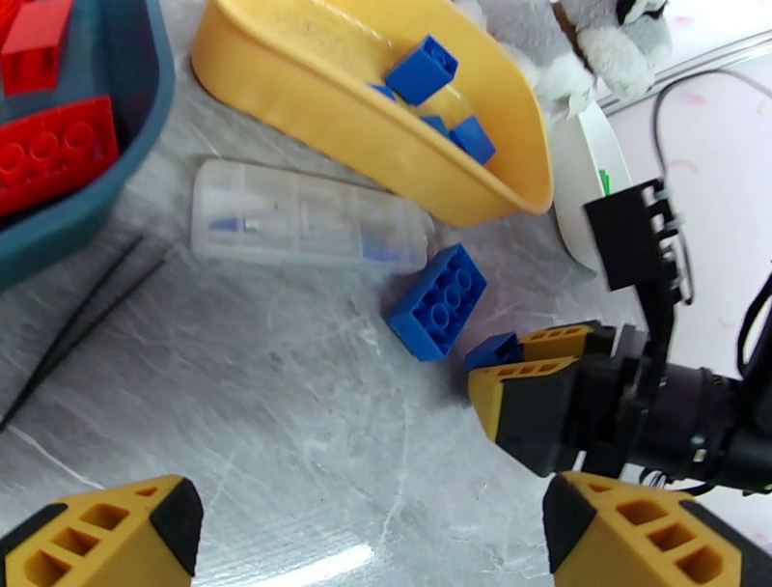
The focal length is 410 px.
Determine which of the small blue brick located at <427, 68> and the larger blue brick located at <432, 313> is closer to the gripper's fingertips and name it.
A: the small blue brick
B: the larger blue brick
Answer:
B
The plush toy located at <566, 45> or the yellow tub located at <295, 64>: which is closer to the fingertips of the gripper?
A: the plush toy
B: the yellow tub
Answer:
B
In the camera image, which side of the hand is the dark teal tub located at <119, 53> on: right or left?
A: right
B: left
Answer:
B
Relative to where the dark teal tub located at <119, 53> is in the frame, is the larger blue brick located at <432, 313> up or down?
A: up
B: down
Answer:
B
